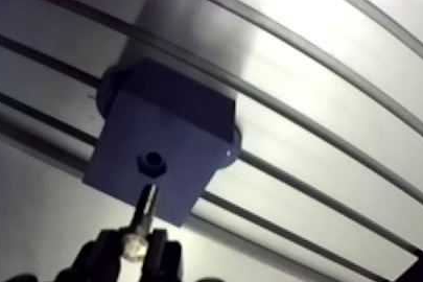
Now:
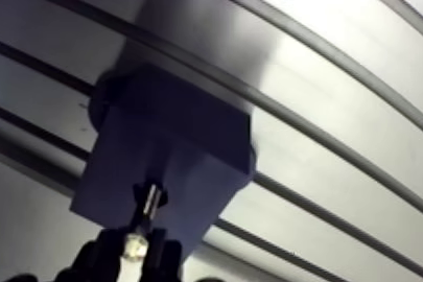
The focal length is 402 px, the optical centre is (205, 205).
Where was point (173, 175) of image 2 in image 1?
[169, 149]
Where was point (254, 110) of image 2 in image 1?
[238, 95]
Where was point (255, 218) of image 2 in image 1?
[243, 193]
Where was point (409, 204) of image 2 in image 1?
[382, 177]
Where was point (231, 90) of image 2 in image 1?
[217, 79]
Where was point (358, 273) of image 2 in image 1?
[340, 243]
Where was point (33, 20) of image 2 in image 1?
[46, 23]
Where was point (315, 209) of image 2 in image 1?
[297, 184]
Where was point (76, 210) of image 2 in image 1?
[88, 182]
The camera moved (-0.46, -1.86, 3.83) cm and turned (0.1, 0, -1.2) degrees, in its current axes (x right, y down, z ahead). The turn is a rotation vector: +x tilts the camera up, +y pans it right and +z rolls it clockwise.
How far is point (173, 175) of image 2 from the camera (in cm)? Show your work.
In image 1: (169, 149)
Lens distortion: small
Without the rotation = (169, 149) rotated by (-0.1, 0, 1.2) degrees = (170, 149)
Parallax in y = 149 - 175 = -26 px
Pixels from centre = 149 - 205 = -56 px
Depth = (focal length · move down - pixels from centre · move ahead) / parallax = (402 · (-1.86) - (-56) · 3.83) / (-26) = (-747.72 - (-214.48)) / (-26) = -533.24 / (-26) = 20.5 cm
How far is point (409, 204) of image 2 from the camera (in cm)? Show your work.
In image 1: (382, 177)
Lens distortion: too large to triangulate
Depth ≈ 27.5 cm
